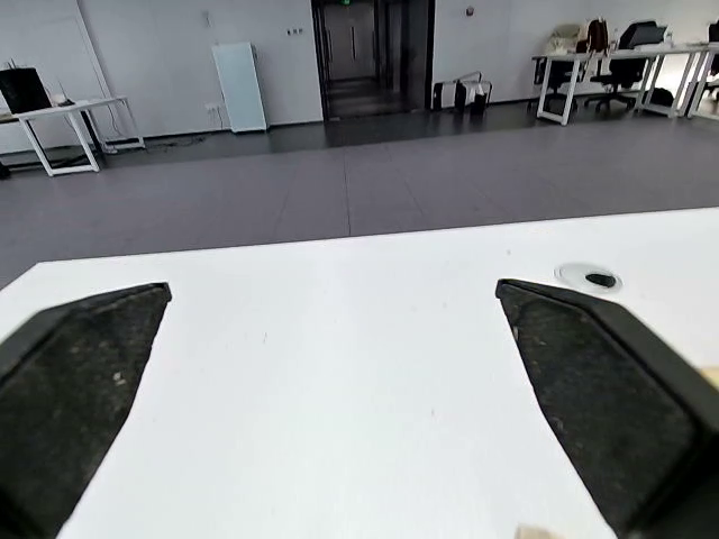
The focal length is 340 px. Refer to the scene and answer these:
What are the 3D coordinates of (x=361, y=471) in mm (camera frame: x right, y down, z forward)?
(3, 120, 217)

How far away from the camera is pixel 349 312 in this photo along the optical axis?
14.23 inches

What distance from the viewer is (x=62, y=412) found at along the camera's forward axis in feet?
0.202

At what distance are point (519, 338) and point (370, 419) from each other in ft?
0.610

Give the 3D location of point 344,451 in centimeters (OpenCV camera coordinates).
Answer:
(-0.8, 11.4, 23.0)

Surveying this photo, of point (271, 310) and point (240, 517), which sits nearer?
point (240, 517)

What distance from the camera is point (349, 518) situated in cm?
19.6

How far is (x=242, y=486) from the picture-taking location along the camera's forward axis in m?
0.217

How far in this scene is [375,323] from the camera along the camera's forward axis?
1.127ft

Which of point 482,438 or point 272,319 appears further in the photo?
point 272,319

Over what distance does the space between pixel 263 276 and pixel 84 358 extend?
380 millimetres

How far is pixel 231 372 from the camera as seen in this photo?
302 mm

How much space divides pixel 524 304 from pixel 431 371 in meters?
0.213

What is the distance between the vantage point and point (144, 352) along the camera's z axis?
0.086m

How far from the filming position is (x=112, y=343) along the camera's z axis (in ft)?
0.249

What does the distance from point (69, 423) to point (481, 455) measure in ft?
0.728

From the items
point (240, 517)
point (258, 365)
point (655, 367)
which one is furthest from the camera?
point (258, 365)
